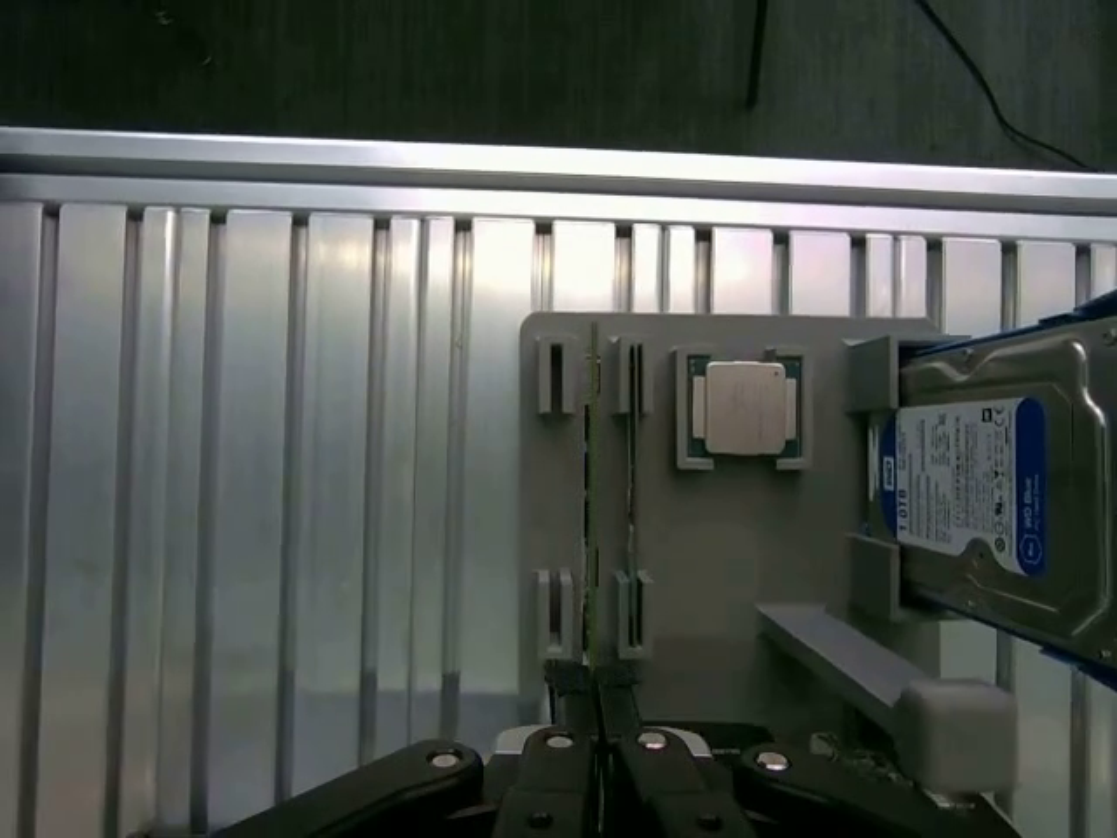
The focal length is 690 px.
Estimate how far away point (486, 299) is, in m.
0.338
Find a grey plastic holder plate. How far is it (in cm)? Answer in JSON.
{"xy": [735, 536], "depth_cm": 33.0}
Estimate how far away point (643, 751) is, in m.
0.104
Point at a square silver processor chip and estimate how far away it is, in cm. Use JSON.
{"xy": [746, 391], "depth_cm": 31.8}
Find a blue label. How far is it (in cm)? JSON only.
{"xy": [1030, 411], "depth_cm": 22.3}
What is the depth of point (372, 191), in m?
0.336
